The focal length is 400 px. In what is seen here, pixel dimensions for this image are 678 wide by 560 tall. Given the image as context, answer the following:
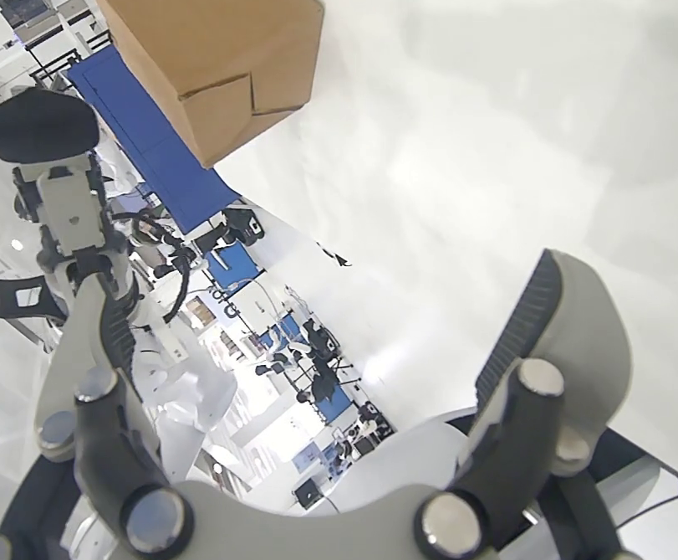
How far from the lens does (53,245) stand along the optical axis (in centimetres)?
23.0

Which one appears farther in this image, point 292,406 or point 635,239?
point 292,406

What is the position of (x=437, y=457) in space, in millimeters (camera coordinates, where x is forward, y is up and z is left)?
(554, -231, -133)

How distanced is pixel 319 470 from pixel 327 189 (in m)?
5.92

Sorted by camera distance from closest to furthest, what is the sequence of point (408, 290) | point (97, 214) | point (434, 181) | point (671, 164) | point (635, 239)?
1. point (671, 164)
2. point (635, 239)
3. point (434, 181)
4. point (97, 214)
5. point (408, 290)

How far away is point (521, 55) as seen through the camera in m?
0.12

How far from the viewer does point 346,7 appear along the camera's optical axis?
0.527ft

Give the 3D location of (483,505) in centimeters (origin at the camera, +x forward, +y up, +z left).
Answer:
(6.2, -3.2, -2.1)

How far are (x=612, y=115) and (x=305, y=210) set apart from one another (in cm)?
30.2

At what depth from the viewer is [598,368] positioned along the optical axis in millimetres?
79

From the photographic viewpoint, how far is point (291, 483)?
5.70 m

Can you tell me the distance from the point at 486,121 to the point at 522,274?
77 millimetres

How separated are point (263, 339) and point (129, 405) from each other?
5294 millimetres

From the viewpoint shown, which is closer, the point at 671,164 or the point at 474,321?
the point at 671,164

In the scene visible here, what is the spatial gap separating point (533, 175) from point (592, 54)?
4.8 cm

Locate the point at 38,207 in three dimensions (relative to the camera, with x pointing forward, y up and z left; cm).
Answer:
(22.7, 4.5, 18.6)

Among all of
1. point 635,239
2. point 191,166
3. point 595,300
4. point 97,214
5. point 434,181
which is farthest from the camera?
point 191,166

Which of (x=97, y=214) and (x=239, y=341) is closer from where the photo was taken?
(x=97, y=214)

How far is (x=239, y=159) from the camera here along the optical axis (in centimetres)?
48.0

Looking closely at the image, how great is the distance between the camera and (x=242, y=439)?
18.620 feet

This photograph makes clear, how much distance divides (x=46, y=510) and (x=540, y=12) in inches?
6.37

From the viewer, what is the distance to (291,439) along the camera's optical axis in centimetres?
558.7

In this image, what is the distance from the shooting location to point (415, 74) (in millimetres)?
158
